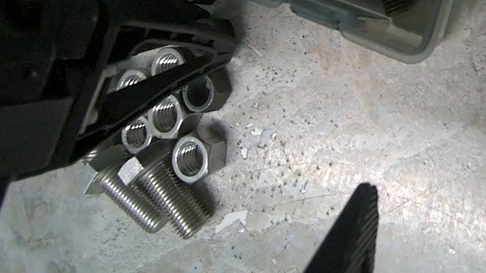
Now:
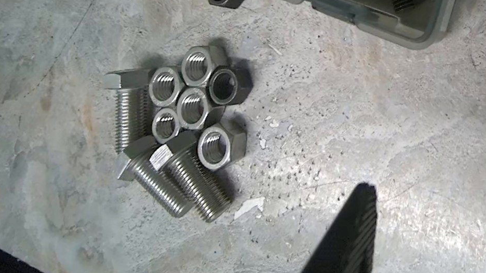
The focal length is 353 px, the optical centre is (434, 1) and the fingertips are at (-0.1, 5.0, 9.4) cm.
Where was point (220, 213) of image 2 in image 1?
[199, 228]
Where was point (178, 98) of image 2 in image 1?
[149, 105]
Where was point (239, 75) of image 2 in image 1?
[216, 79]
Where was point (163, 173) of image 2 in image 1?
[134, 186]
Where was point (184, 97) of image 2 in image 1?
[155, 103]
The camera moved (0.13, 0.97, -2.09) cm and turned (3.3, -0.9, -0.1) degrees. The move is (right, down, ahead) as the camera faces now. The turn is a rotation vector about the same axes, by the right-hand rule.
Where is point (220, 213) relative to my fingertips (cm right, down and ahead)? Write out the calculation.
Match in image 1: (199, 228)
Lens distortion: small
Without the rotation = (199, 228) rotated by (-3.3, 0.9, 0.1) degrees = (197, 255)
Disparity in y = 255 - 213 = 42 px
Pixels from centre = 255 - 1 = 254 px
Depth = (focal length * move down - pixels from centre * move ahead) / disparity = (353 * 0.97 - 254 * (-2.09)) / 42 = (342.41 - (-530.86)) / 42 = 873.27 / 42 = 20.8 cm
Right of the camera ~ -12.7 cm
Down from the camera ~ 11.8 cm
From the fingertips = (right, down, depth) - fingertips = (-12.7, 11.8, 20.8) - (-0.1, 5.0, 9.4) = (-12.6, 6.8, 11.4) cm
Would the fingertips close on that exact spot? no
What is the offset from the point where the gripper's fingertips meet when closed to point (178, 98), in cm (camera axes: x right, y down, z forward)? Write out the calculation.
Match in image 1: (149, 105)
Lens distortion: small
Without the rotation = (149, 105) rotated by (-3.3, 0.9, 0.1) degrees = (153, 126)
Disparity in y = 126 - 98 = 28 px
Pixels from centre = 126 - 1 = 125 px
Depth = (focal length * move down - pixels from centre * move ahead) / disparity = (353 * 0.97 - 125 * (-2.09)) / 28 = (342.41 - (-261.25)) / 28 = 603.66 / 28 = 21.6 cm
Right of the camera ~ -15.8 cm
Down from the camera ~ 5.6 cm
From the fingertips = (right, down, depth) - fingertips = (-15.8, 5.6, 21.6) - (-0.1, 5.0, 9.4) = (-15.7, 0.6, 12.2) cm
Would the fingertips close on that exact spot? no
